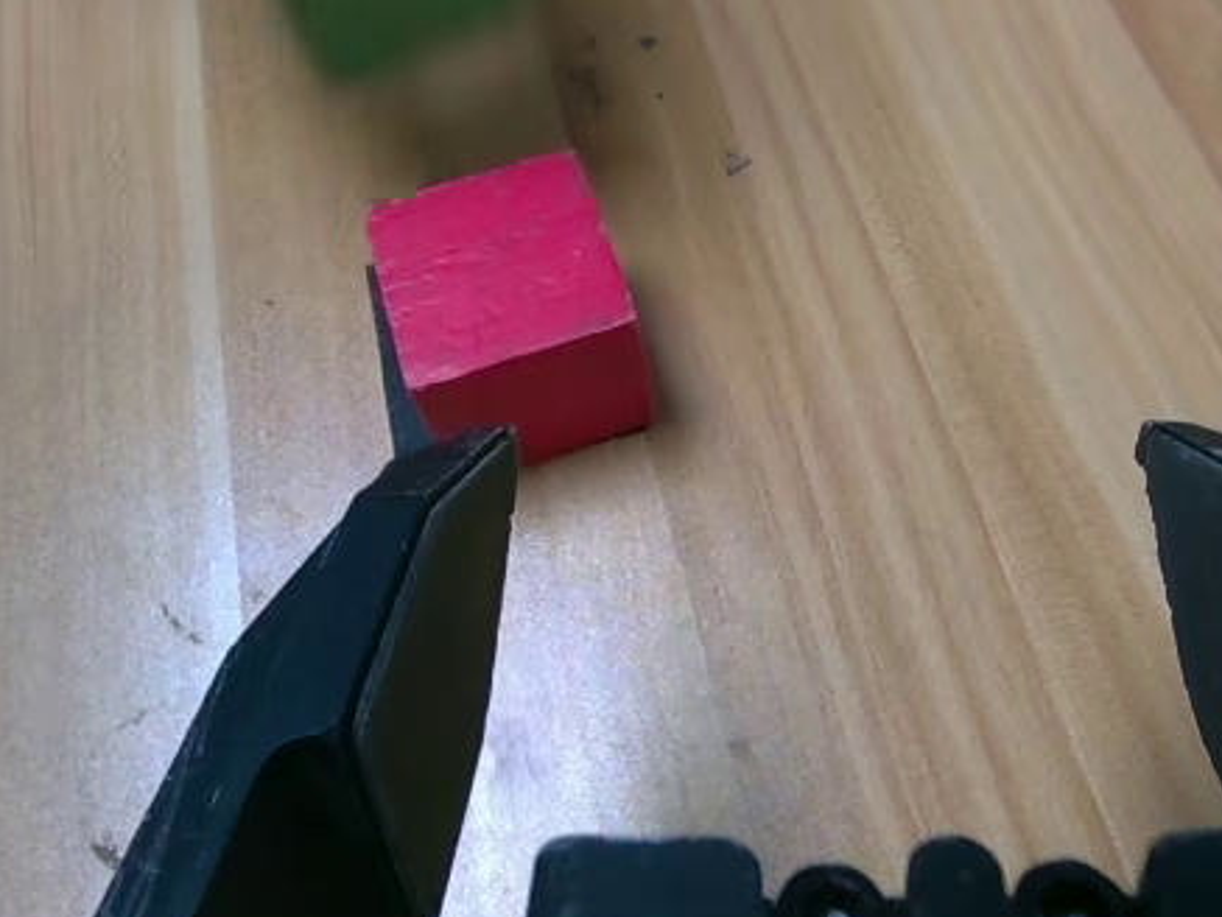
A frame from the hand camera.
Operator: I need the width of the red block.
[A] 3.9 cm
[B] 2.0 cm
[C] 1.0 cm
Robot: [A]
